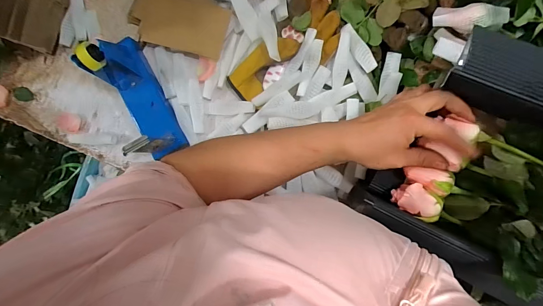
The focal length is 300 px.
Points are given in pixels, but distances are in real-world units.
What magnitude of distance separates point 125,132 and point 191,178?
0.323 m

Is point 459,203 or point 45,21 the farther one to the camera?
point 45,21

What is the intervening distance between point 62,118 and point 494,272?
27.11 inches

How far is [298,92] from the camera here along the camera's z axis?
479 mm

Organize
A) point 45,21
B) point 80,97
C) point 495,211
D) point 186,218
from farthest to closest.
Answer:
point 80,97 > point 45,21 > point 495,211 > point 186,218

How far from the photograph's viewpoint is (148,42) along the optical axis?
1.732 ft

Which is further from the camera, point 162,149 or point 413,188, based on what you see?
point 162,149

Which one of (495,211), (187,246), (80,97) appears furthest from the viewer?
(80,97)

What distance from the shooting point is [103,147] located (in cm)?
55.4

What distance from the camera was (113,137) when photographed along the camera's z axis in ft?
1.813

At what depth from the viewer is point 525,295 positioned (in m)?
0.276

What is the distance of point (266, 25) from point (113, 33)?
29.5cm

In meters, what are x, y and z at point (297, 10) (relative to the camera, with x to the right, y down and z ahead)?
(0.042, -0.227, 0.482)

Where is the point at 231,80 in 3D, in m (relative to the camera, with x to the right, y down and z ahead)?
(-0.065, -0.119, 0.499)

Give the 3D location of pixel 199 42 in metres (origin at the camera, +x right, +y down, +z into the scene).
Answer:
(-0.122, -0.187, 0.515)

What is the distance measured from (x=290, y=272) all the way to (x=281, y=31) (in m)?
0.404

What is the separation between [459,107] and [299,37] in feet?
0.844

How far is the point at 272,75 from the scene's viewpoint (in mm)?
489

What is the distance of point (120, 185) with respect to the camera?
252mm

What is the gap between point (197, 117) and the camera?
0.515 m

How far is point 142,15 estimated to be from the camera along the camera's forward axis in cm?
52.4

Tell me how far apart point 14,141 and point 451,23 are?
6.167 ft

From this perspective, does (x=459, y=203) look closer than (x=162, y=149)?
Yes
